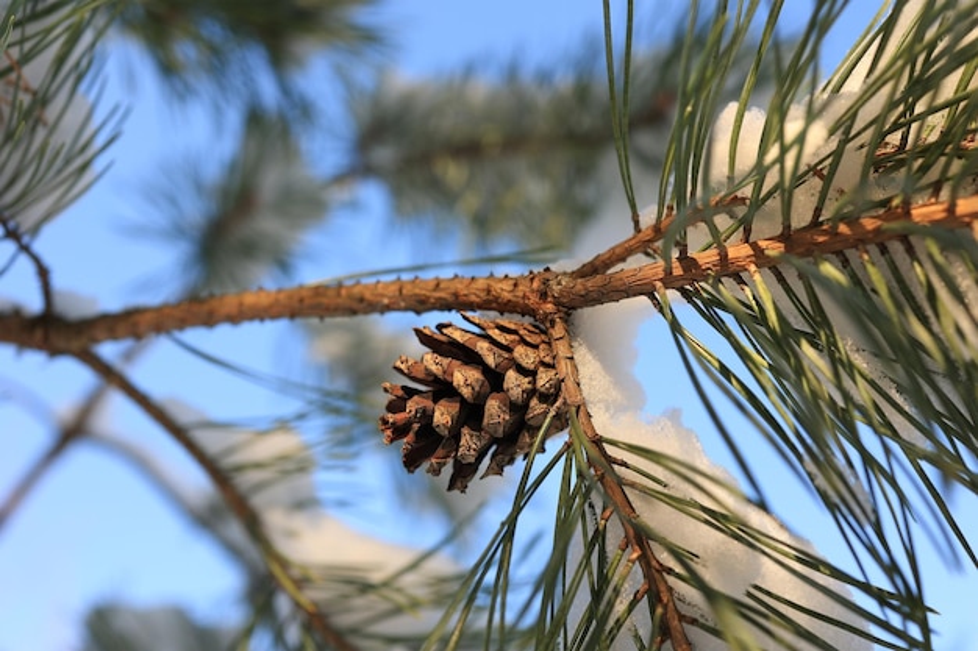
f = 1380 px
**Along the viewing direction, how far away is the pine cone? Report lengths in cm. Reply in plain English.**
Roughly 34.3 cm from the viewpoint.

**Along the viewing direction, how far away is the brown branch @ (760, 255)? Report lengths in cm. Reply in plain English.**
Roughly 31.1 cm from the viewpoint.

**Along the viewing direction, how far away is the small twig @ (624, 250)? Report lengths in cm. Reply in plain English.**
Roughly 34.4 cm from the viewpoint.

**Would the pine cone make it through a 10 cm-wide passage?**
Yep

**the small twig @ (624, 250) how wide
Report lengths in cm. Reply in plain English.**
It's about 0.4 cm across.

